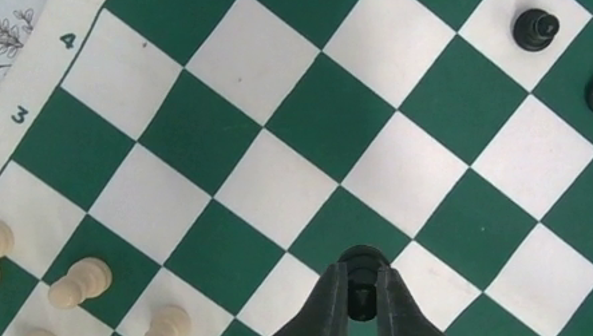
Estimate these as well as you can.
| lens-to-spot at 313,127 distance | 0.230 m |
| the spot at 117,131 camera distance | 0.241 m |
| the spot at 556,166 to the spot at 313,127 straight line | 0.098 m |
| shallower of the spot at 556,166 and the spot at 23,297 | The spot at 556,166 |
| depth reading for the spot at 51,280 | 0.255 m |
| the spot at 26,55 depth value | 0.241 m |
| 3D dist the spot at 117,131 to the spot at 106,238 | 0.045 m |
| depth of the spot at 106,238 | 0.248 m |
